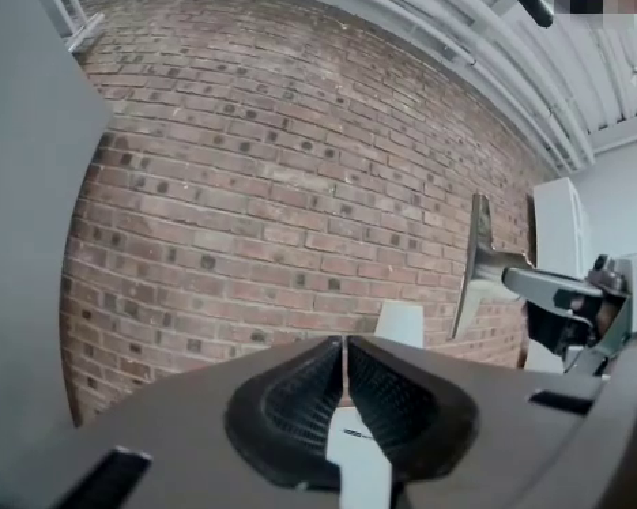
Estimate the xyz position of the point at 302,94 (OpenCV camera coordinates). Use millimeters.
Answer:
(-68, -561, 600)

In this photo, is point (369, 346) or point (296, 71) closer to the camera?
point (369, 346)

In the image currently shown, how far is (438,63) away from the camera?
31.57 inches

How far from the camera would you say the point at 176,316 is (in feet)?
1.67

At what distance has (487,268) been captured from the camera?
0.19 metres

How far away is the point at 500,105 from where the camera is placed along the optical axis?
93.1 centimetres

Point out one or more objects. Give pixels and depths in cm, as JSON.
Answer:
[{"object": "brick wall", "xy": [285, 154], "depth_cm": 58.7}]

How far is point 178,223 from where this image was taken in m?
0.52

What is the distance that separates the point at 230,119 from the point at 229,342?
0.67 metres

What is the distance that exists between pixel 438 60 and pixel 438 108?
48.5 centimetres

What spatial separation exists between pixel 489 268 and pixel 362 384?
0.20 meters

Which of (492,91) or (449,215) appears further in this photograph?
(492,91)

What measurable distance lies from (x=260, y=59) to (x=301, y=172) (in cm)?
49.9

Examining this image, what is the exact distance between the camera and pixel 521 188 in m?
0.94

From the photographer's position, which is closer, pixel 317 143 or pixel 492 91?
pixel 317 143

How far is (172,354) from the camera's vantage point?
1.645 feet

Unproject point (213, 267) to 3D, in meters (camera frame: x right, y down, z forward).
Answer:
(-0.288, 0.039, 0.538)

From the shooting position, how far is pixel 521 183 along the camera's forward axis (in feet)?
3.12
